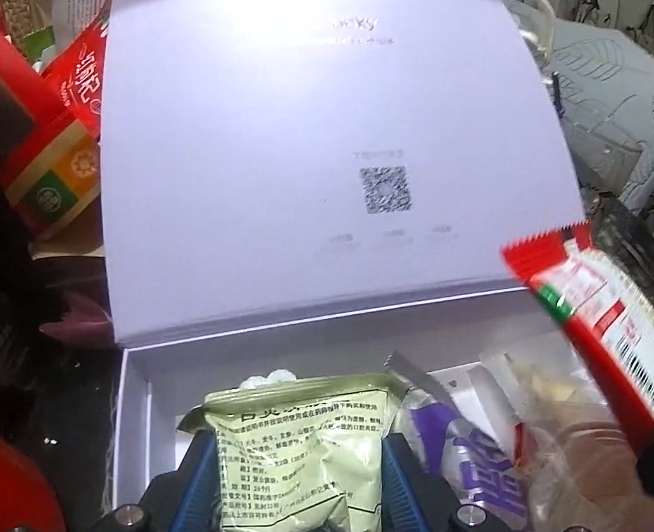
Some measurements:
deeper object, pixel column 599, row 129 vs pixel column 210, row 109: pixel column 599, row 129
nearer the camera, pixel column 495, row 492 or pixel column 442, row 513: pixel column 442, row 513
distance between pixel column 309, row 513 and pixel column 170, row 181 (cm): 12
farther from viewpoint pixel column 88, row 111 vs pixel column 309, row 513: pixel column 88, row 111
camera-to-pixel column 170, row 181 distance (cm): 14
